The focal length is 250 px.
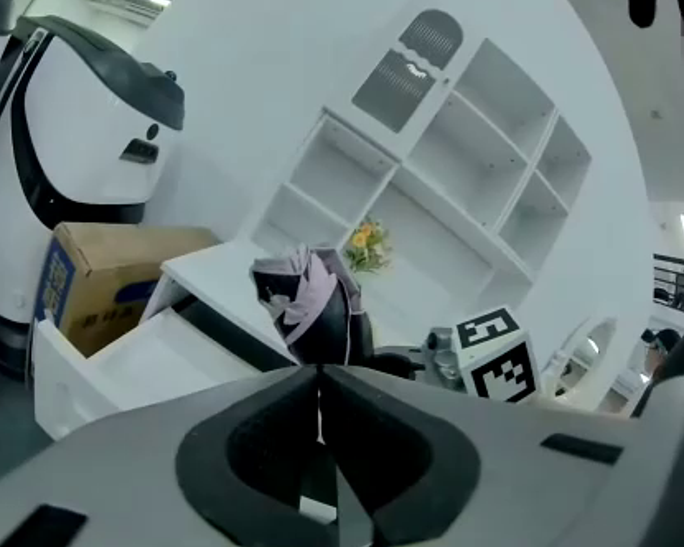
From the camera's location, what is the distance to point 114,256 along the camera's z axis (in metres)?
0.412

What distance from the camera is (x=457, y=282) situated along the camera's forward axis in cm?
113.8

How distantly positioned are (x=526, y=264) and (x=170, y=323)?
1274 mm

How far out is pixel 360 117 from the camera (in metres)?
0.693

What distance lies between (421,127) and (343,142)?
0.928 feet

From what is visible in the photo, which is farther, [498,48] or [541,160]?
[541,160]

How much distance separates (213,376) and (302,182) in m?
0.776

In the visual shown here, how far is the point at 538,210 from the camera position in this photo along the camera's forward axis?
997 mm

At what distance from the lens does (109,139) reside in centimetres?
43.0

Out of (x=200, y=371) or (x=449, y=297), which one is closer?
(x=200, y=371)

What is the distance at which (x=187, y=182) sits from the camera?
0.942m

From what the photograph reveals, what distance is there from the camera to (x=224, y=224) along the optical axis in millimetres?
1000

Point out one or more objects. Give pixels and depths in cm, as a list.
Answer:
- drawer (119, 363): 34.1 cm

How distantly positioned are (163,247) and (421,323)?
1.083 m

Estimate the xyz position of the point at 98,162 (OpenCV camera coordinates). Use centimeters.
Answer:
(-63.9, -28.0, 43.5)

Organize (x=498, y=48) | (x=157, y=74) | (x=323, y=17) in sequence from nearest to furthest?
(x=157, y=74), (x=498, y=48), (x=323, y=17)

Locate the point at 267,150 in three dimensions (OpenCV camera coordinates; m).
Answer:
(-0.310, -0.520, 0.942)

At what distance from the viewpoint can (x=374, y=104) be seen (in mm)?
686
